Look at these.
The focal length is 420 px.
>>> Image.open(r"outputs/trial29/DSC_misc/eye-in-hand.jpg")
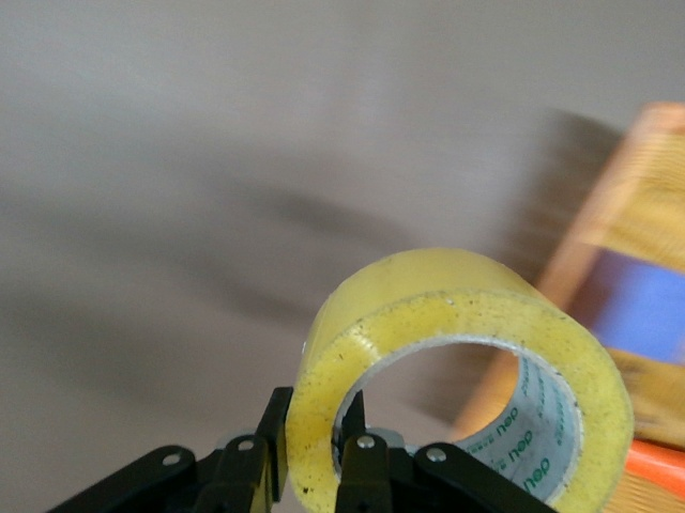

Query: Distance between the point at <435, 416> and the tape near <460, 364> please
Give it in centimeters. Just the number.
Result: 5.4
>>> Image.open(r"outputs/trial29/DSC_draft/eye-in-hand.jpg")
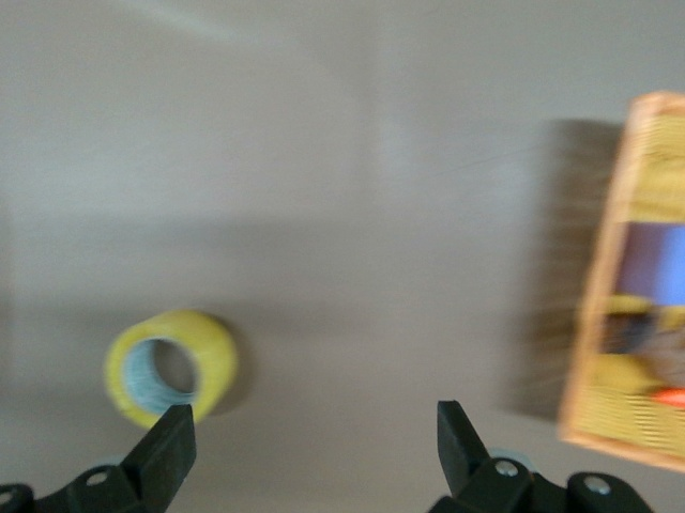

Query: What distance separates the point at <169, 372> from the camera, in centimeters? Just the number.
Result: 42.8
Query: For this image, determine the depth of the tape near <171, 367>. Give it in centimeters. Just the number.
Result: 42.8
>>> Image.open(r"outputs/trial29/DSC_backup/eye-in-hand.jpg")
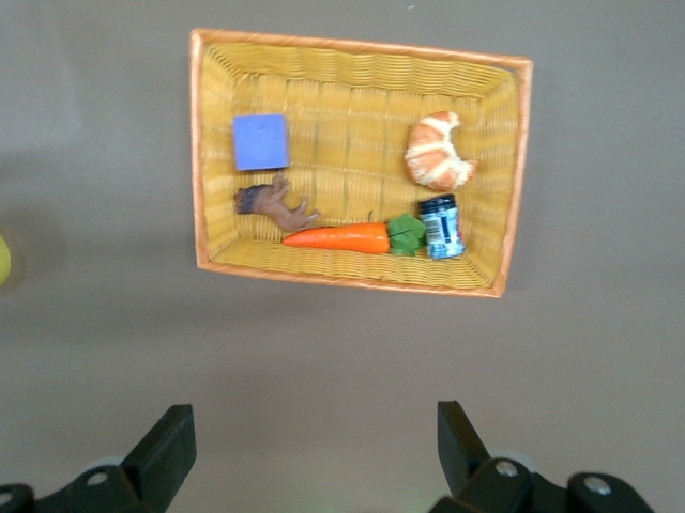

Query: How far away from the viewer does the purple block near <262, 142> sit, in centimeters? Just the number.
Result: 48.9
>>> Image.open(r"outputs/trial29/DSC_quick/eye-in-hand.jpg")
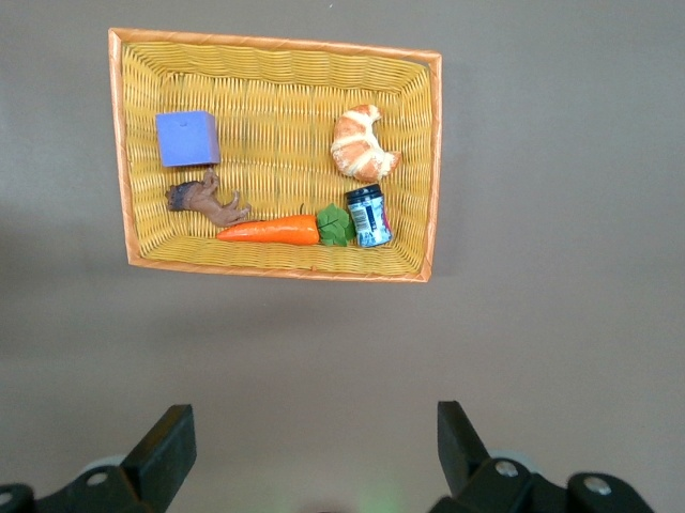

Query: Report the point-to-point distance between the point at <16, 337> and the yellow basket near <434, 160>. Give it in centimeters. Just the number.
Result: 64.0
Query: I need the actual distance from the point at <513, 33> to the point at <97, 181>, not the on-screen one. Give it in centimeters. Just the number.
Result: 59.7
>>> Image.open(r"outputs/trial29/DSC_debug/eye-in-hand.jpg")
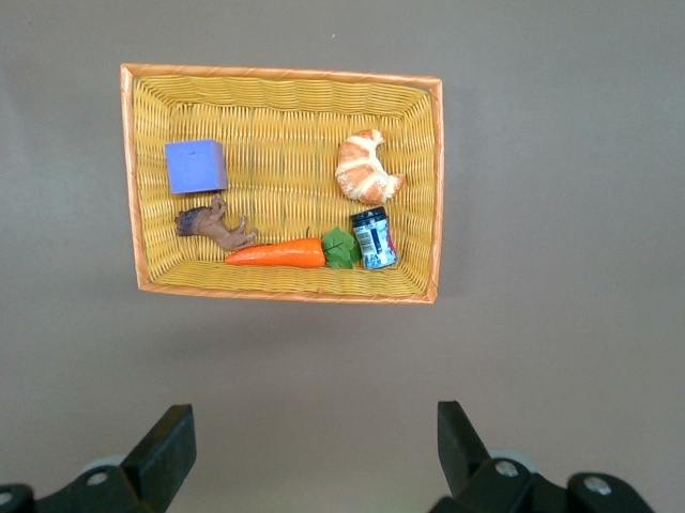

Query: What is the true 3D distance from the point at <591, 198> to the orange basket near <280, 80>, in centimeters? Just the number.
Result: 45.5
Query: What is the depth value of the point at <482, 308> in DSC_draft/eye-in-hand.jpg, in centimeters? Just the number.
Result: 39.4
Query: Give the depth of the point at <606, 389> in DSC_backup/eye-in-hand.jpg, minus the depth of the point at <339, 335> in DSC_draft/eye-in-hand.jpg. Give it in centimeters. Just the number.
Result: 19.0
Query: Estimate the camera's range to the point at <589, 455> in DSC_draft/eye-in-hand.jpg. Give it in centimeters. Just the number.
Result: 39.6
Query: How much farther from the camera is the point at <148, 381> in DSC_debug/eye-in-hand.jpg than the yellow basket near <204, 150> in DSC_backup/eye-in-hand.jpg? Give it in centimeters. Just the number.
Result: 11.7
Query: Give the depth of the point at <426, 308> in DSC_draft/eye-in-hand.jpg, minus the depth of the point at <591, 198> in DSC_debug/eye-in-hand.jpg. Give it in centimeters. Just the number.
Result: -18.3
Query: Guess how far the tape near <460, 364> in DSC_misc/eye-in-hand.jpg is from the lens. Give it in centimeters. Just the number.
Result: 35.7
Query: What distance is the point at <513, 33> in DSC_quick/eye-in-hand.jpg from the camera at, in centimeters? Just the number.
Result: 54.7
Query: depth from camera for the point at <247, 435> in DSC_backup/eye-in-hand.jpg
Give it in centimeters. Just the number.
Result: 62.8
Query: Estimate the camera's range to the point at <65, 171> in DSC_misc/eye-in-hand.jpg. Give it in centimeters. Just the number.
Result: 36.1
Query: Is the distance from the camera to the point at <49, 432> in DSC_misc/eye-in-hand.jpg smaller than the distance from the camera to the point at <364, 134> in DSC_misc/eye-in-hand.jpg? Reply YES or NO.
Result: NO
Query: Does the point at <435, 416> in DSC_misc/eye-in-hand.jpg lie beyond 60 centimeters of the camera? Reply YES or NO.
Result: NO
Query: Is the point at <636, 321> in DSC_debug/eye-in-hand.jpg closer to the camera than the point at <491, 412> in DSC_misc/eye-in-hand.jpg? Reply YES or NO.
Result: NO
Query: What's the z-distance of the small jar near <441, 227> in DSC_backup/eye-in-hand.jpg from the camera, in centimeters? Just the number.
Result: 51.9
